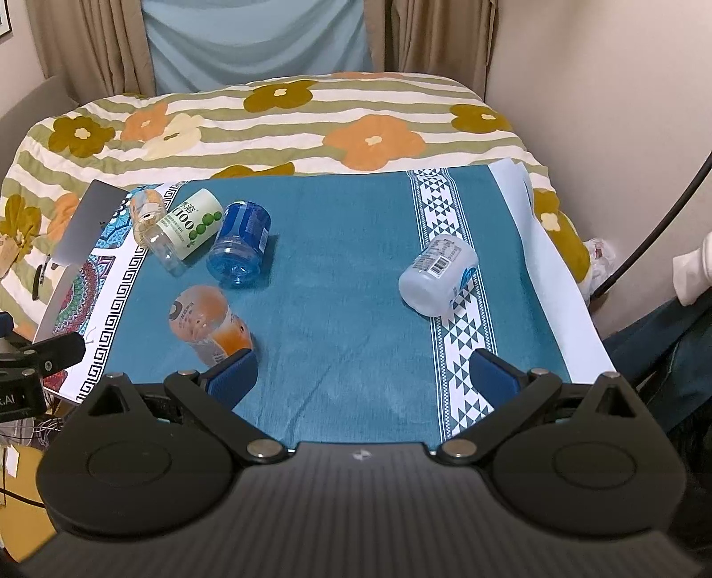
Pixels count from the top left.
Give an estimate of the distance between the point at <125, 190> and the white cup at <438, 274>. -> 87.3 cm
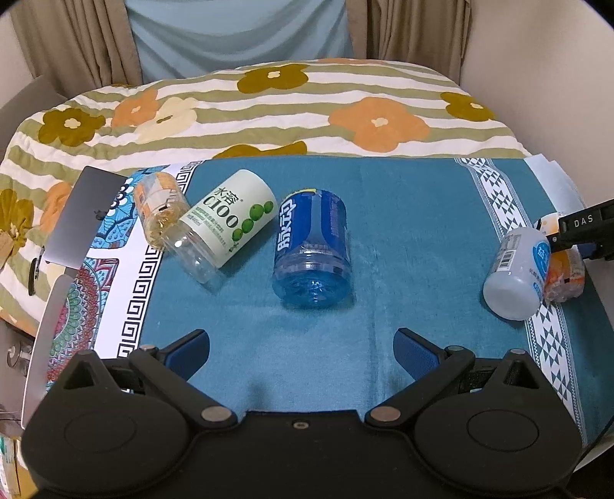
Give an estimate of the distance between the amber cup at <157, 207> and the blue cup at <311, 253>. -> 16.6 cm
